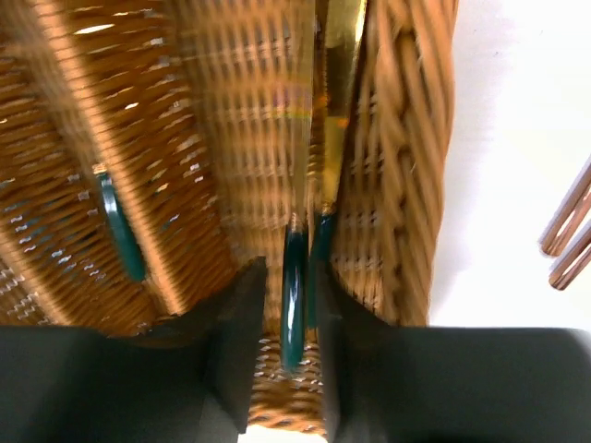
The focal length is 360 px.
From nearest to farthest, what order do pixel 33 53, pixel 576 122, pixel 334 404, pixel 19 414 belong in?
pixel 19 414, pixel 334 404, pixel 576 122, pixel 33 53

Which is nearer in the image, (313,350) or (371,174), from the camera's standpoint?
(371,174)

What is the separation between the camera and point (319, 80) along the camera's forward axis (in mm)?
137

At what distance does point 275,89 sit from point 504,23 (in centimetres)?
8.4

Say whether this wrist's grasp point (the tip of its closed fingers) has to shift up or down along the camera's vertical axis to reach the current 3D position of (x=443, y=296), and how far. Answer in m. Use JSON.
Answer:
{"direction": "down", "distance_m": 0.024}

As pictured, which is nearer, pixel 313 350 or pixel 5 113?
pixel 5 113

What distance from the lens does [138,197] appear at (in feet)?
0.43

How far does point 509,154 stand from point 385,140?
0.08 metres

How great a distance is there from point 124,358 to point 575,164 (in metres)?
0.17

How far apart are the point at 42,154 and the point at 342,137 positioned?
0.15 metres

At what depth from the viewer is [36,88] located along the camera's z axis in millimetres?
175

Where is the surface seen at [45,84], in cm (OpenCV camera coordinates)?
(-12.4, -6.5, 17.2)

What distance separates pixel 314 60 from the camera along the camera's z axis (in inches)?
5.27

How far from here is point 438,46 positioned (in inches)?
3.00

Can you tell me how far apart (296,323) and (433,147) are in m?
0.12

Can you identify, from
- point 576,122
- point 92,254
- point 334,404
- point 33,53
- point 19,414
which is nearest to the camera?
point 19,414

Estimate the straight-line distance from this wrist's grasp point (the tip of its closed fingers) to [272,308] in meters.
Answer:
0.08

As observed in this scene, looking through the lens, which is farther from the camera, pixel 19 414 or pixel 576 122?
pixel 576 122

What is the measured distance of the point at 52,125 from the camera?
183 millimetres

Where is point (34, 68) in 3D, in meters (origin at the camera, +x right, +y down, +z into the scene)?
(-0.127, -0.071, 0.169)

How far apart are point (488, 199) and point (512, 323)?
84 millimetres

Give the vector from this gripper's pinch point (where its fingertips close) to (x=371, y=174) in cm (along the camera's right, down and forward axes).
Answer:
(3.5, -3.8, 0.5)

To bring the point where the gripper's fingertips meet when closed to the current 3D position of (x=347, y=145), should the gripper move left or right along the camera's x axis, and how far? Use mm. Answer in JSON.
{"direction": "right", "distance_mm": 24}

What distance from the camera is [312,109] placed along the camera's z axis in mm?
145

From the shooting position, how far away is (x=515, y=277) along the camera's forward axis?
0.18 meters

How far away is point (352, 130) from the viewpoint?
14.5 cm

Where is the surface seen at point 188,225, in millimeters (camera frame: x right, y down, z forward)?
(-51, 3, 161)
